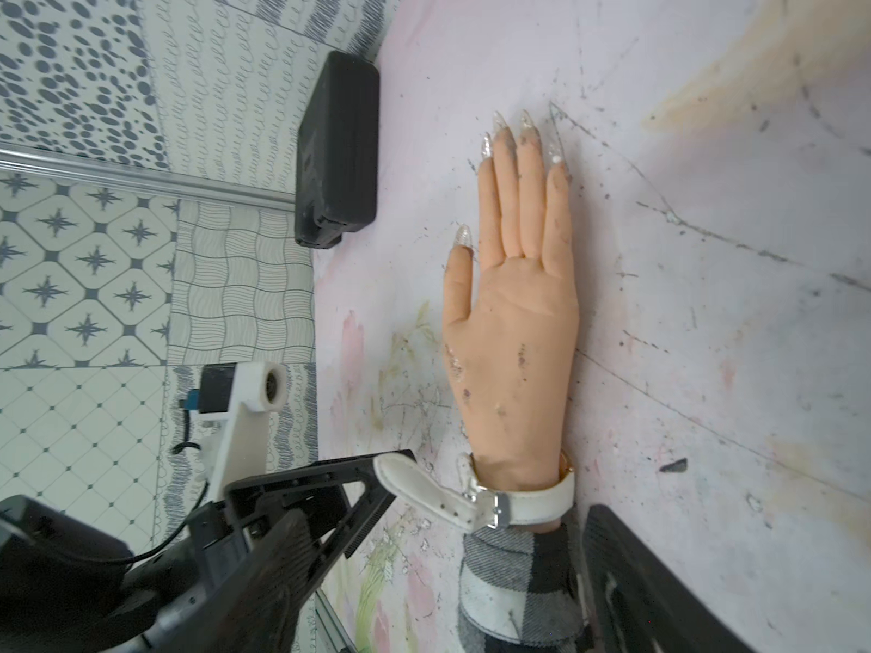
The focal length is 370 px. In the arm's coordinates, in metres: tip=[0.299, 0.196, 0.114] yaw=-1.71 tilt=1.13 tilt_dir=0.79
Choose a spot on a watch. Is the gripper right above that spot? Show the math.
Watch: at (482, 506)
Going straight down, the gripper lands at: (672, 469)
Gap right in the picture ≈ -0.055 m
Gap up in the picture ≈ -0.021 m
Picture right, in the arm's axes = (cos(yaw), sin(yaw)) = (cos(-1.71), sin(-1.71)) = (-0.139, -0.990)
Picture up, in the arm's axes = (-sin(yaw), cos(yaw)) = (0.990, -0.139)
Move = gap right × picture right + gap up × picture up = -0.055 × (-0.139, -0.990) + (-0.021) × (0.990, -0.139) = (-0.013, 0.057) m
Target = tip + move = (0.299, 0.196) + (-0.013, 0.057) = (0.286, 0.253) m
Distance to move = √((-0.013)² + 0.057²) = 0.058 m
Lined up (within 0.02 m)? 0.058 ≥ 0.02, so no
